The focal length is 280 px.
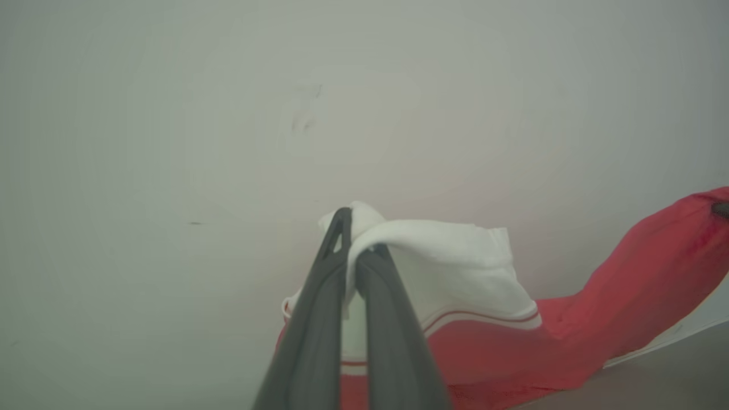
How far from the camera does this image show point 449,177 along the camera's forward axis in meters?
0.317

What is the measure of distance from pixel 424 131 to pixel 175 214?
10.67 inches

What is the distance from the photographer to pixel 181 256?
0.293m

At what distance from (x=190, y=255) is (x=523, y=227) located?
395mm

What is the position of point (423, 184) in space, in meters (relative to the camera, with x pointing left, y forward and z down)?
(-0.068, 0.314, -0.012)

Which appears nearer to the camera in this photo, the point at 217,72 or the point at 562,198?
the point at 217,72

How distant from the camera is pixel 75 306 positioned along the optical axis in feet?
0.956

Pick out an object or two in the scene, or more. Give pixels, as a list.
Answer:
- garment [638,273]
- bunched white sleeve [461,268]

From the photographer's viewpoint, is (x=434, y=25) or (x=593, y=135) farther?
(x=593, y=135)

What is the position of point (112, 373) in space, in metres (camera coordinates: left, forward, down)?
(0.312, 0.325, 0.224)

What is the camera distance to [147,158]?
259mm

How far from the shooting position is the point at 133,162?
10.15 inches

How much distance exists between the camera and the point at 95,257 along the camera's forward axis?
0.278 m

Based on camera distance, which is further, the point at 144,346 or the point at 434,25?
the point at 144,346

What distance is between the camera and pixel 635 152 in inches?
13.97

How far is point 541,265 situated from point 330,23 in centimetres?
40.0

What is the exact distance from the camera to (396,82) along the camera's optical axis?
279 mm

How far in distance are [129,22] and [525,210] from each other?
0.453m
